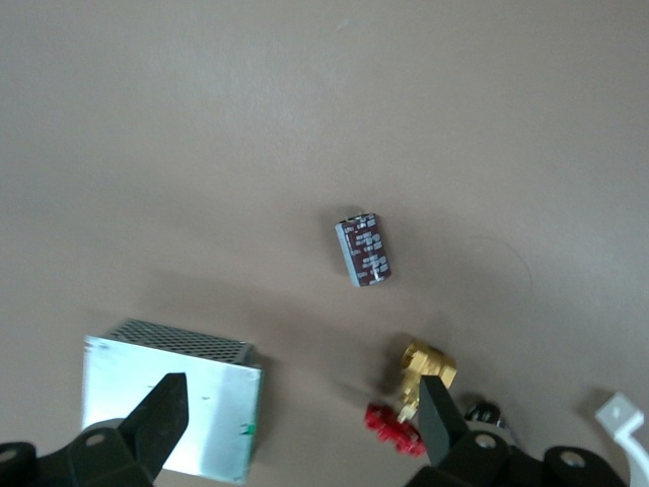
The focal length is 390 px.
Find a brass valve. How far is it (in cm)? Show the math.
Position in the image: (422, 360)
Edge pixels: (401, 421), (436, 350)
Span in the image = √((436 − 401)² + (421 − 350)²) = 79 px
Actual span ≈ 5.8 cm
Distance from the camera = focal length × actual span / span in the image = 390 × 5.8 / 79 = 28.6 cm
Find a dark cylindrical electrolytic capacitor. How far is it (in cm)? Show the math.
Position in the image: (359, 237)
Edge pixels: (354, 217), (373, 283)
Span in the image = √((373 − 354)² + (283 − 217)²) = 69 px
Actual span ≈ 4.7 cm
Distance from the camera = focal length × actual span / span in the image = 390 × 4.7 / 69 = 26.6 cm
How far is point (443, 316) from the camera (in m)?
0.301
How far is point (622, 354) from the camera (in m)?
0.296
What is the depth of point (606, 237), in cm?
28.2
